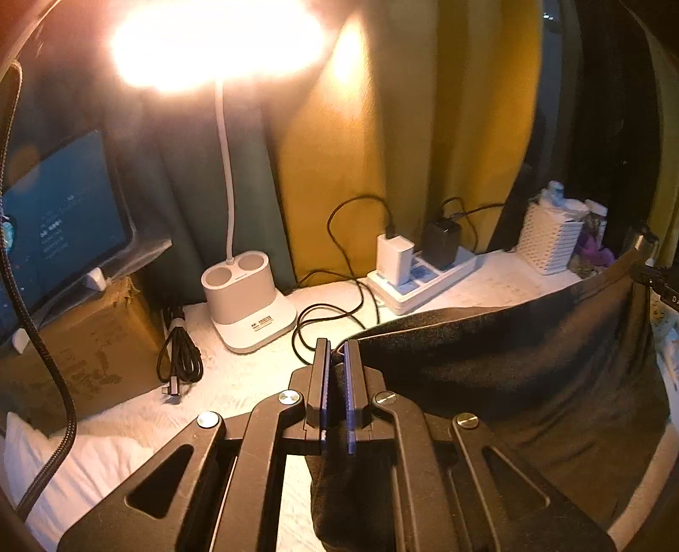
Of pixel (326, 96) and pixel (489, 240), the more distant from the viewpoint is pixel (489, 240).
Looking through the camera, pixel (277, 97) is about 20.3 cm away.
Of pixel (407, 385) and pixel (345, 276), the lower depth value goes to pixel (407, 385).
